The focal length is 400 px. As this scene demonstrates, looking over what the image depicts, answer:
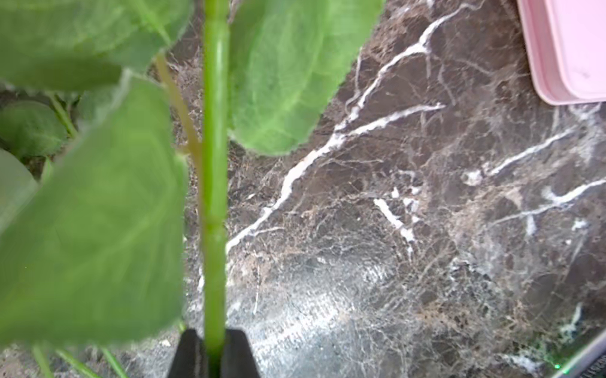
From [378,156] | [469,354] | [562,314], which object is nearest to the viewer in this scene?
[378,156]

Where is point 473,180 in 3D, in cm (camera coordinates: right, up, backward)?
(12.7, 1.0, -35.5)

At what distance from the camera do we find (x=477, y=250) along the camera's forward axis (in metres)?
0.35

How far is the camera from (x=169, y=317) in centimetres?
7.6

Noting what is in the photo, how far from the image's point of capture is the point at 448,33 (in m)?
0.35

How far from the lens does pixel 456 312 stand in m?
0.35

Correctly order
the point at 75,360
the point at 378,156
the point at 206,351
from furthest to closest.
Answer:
the point at 378,156 > the point at 75,360 > the point at 206,351

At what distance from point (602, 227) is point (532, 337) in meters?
0.10

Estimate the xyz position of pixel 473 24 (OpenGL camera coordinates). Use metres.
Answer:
(0.137, 0.130, -0.356)

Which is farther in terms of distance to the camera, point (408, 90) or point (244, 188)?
point (408, 90)

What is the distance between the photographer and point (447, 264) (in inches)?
13.66

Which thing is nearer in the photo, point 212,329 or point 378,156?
point 212,329

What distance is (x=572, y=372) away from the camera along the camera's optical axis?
380 mm

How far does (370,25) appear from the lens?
0.09 metres

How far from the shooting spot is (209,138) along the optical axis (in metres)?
0.08

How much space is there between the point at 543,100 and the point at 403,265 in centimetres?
17.7

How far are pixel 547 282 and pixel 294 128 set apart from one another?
0.34m

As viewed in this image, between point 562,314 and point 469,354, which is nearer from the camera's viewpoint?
point 469,354

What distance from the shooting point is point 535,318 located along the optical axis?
1.215ft

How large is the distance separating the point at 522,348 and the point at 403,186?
143 mm

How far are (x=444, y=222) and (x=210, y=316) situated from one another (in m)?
0.29

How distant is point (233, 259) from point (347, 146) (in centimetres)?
11.6

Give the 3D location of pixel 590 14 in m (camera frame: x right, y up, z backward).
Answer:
(0.214, 0.129, -0.350)
